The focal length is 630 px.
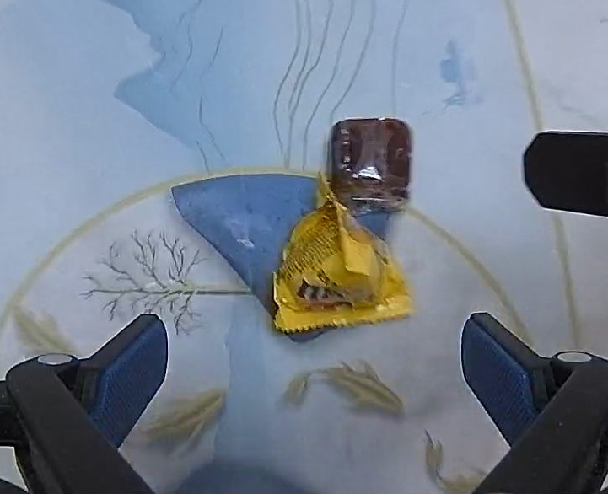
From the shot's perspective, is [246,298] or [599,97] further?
[599,97]

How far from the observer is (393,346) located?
0.261m

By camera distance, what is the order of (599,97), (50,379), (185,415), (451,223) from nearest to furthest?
1. (50,379)
2. (185,415)
3. (451,223)
4. (599,97)

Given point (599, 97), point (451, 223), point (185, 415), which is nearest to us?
point (185, 415)

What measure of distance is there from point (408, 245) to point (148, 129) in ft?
0.402

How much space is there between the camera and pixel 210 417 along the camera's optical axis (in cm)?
24.4

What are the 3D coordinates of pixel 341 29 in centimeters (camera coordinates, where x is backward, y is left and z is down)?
(-28.7, -1.8, -10.3)

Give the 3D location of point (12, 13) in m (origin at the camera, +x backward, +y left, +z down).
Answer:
(-0.263, 0.140, -0.108)

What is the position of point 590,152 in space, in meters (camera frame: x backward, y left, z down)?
(-0.144, -0.071, -0.022)

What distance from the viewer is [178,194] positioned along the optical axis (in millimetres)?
259

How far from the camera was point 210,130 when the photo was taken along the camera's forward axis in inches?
10.52

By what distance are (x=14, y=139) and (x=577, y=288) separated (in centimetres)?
26.5

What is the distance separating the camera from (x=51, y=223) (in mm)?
248

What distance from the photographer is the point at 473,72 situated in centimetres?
29.4

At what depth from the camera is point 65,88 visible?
26.0cm

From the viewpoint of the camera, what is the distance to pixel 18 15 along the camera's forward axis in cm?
26.3

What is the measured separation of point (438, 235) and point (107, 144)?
14.9 centimetres

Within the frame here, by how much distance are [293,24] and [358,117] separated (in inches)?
2.17

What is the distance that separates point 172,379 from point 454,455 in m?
0.122

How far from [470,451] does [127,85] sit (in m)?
0.218

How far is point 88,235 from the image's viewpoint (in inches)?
9.84

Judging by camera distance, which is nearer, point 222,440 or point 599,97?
point 222,440

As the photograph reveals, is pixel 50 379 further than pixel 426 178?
No
